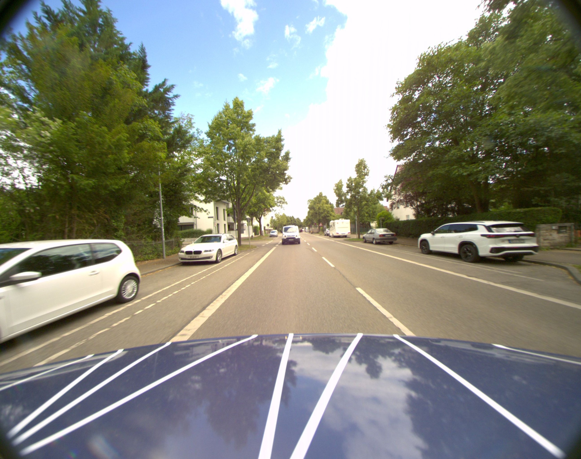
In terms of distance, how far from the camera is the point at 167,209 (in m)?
15.6

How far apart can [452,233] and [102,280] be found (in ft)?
40.0

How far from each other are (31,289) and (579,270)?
42.9 ft

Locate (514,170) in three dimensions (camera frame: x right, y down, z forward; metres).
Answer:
(11.46, -3.14, 10.49)

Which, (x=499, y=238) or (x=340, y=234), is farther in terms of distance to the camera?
(x=340, y=234)

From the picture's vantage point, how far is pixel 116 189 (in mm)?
7197

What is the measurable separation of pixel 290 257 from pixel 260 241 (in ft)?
60.1

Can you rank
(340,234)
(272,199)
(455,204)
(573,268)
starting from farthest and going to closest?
1. (272,199)
2. (340,234)
3. (455,204)
4. (573,268)

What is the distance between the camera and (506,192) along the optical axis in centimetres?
1214

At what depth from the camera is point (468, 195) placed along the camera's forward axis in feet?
55.8

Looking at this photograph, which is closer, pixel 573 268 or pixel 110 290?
pixel 110 290

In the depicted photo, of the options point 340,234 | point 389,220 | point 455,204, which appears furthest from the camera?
point 340,234

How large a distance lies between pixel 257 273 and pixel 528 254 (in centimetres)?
971

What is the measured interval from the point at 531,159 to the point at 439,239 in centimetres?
703

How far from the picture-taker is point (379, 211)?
3662cm

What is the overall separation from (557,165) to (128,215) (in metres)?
22.7

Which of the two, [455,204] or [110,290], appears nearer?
[110,290]

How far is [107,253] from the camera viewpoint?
4462mm

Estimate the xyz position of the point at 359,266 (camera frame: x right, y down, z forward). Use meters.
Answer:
(2.95, 1.50, 8.82)

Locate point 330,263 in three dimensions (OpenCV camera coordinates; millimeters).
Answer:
(1856, 1519, 9747)

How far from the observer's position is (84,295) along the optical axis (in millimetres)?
3669

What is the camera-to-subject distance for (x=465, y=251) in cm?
827

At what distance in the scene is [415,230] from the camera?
744 inches
